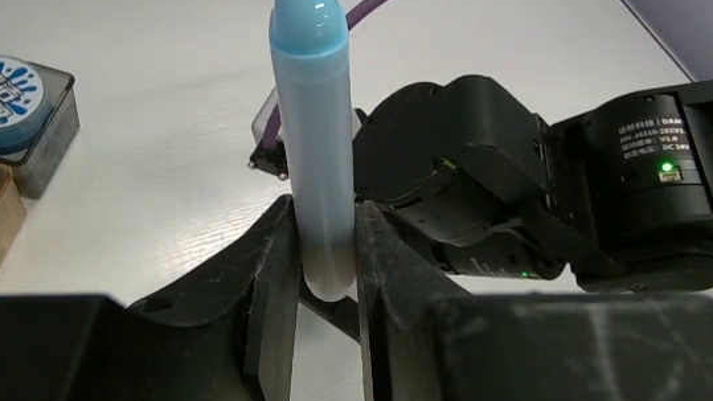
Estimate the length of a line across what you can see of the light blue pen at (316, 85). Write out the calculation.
Real size ≈ 1.3 cm
Edges: (277, 87), (348, 84)
Apparent size = √((348 - 277)² + (87 - 84)²) = 71 px
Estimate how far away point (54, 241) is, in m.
0.372
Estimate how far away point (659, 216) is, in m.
0.196
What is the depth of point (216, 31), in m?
0.509
